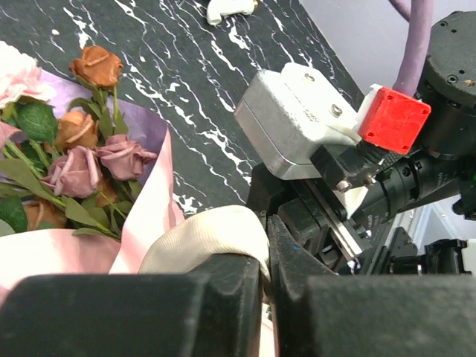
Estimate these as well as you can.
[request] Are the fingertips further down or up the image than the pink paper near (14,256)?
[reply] up
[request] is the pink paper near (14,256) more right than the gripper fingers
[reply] no
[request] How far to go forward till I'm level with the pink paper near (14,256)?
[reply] 1.4 cm
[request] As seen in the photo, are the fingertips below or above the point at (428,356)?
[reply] above
